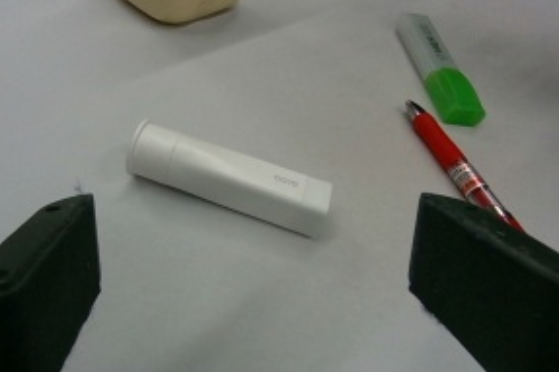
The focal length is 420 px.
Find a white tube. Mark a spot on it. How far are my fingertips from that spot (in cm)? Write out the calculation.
Where the fingertips would meet: pixel (257, 215), depth ≈ 11.4 cm
White tube: pixel (260, 189), depth ≈ 17.9 cm
Forward = object depth − fingertip depth = 17.9 − 11.4 = 6.5 cm
Right of the fingertips ≈ 0.7 cm
Down from the fingertips ≈ -0.6 cm
Distance = √(forward² + right² + down²) = √(6.5² + 0.7² + (-0.6)²) = 6.6 cm
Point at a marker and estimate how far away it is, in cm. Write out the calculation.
Pixel: (450, 88)
Edge pixels: (421, 78), (452, 62)
Apparent size = √((452 − 421)² + (78 − 62)²) = 35 px
True size ≈ 2.2 cm
Depth = focal length × true size ÷ apparent size = 420 × 2.2 ÷ 35 = 26.4 cm
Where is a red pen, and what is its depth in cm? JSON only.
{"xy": [470, 182], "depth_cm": 21.5}
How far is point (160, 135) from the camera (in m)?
0.19
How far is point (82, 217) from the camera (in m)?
0.09
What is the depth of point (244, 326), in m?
0.16
